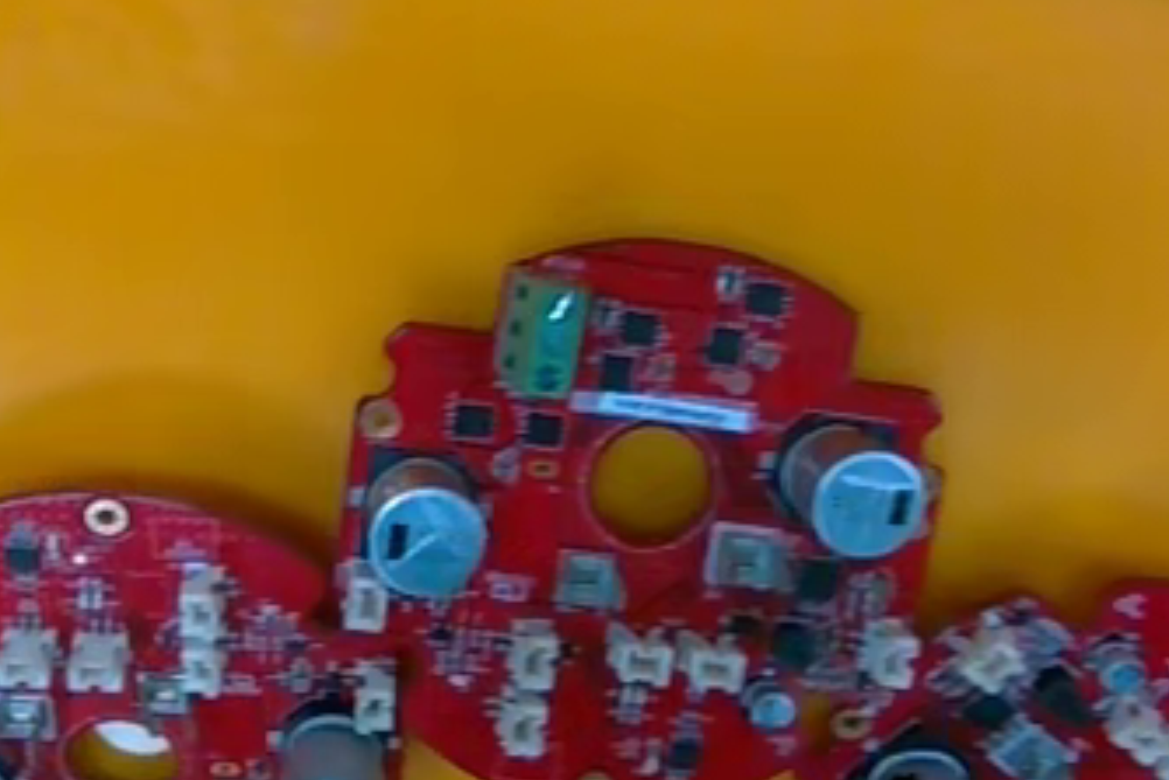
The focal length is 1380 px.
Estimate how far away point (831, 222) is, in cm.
20.5
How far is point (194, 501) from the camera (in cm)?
22.1
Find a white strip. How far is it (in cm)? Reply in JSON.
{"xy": [589, 403], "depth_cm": 20.7}
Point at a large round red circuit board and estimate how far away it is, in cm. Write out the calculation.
Location: (558, 652)
Endpoints: (346, 488), (922, 564)
Apparent size = sqrt((922 - 346)**2 + (564 - 488)**2) = 581 px
Real size ~ 9.1 cm
Distance from the camera = focal length * real size / apparent size = 1380 * 9.1 / 581 = 21.6 cm
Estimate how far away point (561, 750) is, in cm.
21.7
